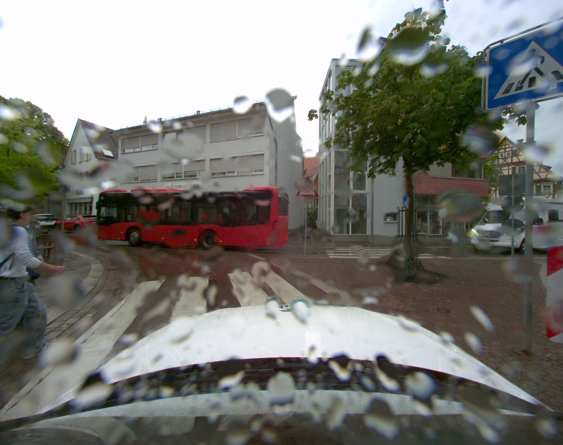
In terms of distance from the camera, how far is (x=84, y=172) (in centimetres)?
2489

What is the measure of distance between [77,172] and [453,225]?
37034mm

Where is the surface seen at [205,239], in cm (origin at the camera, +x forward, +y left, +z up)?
(1155, 380, -84)

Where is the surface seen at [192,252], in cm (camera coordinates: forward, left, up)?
(1123, 430, -145)

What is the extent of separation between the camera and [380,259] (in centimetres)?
840

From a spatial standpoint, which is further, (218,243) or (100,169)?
(100,169)

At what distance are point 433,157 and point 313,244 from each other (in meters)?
9.19

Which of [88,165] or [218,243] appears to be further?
[88,165]

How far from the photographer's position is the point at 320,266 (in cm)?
730

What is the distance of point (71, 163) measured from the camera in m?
26.0

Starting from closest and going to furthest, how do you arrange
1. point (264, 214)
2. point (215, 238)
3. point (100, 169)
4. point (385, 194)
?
point (264, 214)
point (215, 238)
point (385, 194)
point (100, 169)

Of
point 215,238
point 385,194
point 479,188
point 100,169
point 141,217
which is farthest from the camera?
point 100,169

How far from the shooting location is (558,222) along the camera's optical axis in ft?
36.2

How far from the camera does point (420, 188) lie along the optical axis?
15548mm

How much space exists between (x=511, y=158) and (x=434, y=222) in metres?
25.3

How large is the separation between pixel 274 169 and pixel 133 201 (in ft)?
29.6

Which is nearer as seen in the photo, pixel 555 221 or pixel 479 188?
pixel 555 221

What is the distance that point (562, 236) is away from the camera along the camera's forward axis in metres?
11.1

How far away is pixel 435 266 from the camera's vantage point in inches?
277

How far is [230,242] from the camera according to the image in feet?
35.7

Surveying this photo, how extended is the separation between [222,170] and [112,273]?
12046mm

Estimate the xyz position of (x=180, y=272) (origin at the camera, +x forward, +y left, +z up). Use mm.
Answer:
(11409, 4944, -2421)

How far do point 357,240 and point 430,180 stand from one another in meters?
6.48
